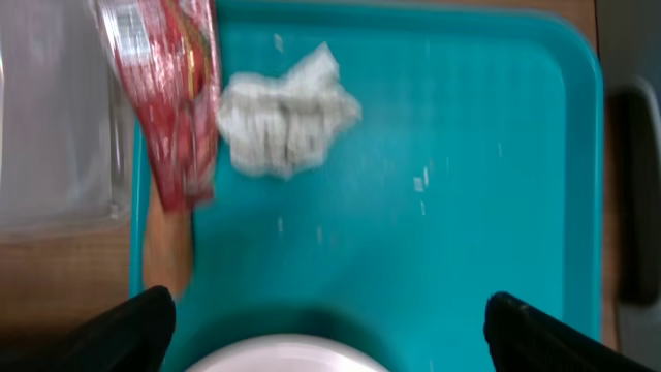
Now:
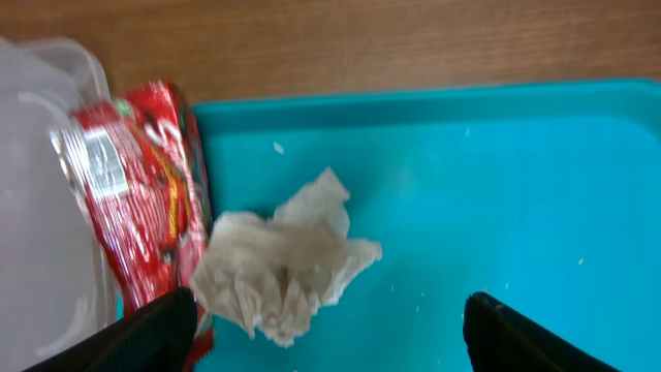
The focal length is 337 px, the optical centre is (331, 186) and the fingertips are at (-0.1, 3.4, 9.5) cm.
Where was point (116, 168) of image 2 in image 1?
[141, 34]
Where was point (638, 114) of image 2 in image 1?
[547, 49]
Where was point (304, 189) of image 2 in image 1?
[303, 59]
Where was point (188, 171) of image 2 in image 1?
[210, 38]
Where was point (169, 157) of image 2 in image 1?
[197, 27]
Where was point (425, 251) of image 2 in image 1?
[388, 131]
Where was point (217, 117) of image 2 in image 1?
[230, 8]
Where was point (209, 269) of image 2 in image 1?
[228, 105]
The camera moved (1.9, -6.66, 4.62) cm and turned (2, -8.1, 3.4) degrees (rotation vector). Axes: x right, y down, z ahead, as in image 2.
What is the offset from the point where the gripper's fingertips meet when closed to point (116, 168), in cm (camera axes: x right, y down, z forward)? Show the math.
Same point in image 1: (141, 34)
Lens distortion: small
Corrected for the turn = (141, 34) rotated by (-2, 8.1, -3.4) degrees = (194, 67)
Disparity in y = 67 - 168 = -101 px
Pixels from centre = 67 - 186 = -119 px
Depth = (focal length * move down - pixels from centre * move ahead) / disparity = (337 * (-6.66) - (-119) * 4.62) / (-101) = (-2244.42 - (-549.78)) / (-101) = -1694.64 / (-101) = 16.8 cm
Right of the camera = (x - centre x) * depth / focal length = (116 - 331) * 16.8 / 337 = -10.7 cm
Down from the camera = (y - centre y) * depth / focal length = (168 - 186) * 16.8 / 337 = -0.9 cm
From the fingertips = (right, down, depth) - fingertips = (-10.7, -0.9, 16.8) - (-0.1, 3.4, 9.5) = (-10.6, -4.3, 7.3) cm
Between the fingers? no
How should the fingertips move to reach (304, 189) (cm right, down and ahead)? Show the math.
Same point in image 1: (303, 59)
Lens distortion: small
Corrected for the turn = (303, 59) rotated by (-2, 8.1, -3.4) degrees = (344, 73)
Disparity in y = 73 - 189 = -116 px
Pixels from centre = 73 - 186 = -113 px
Depth = (focal length * move down - pixels from centre * move ahead) / disparity = (337 * (-6.66) - (-113) * 4.62) / (-116) = (-2244.42 - (-522.06)) / (-116) = -1722.36 / (-116) = 14.8 cm
Right of the camera = (x - centre x) * depth / focal length = (304 - 331) * 14.8 / 337 = -1.2 cm
Down from the camera = (y - centre y) * depth / focal length = (189 - 186) * 14.8 / 337 = 0.1 cm
From the fingertips = (right, down, depth) - fingertips = (-1.2, 0.1, 14.8) - (-0.1, 3.4, 9.5) = (-1.1, -3.3, 5.3) cm
Between the fingers? no
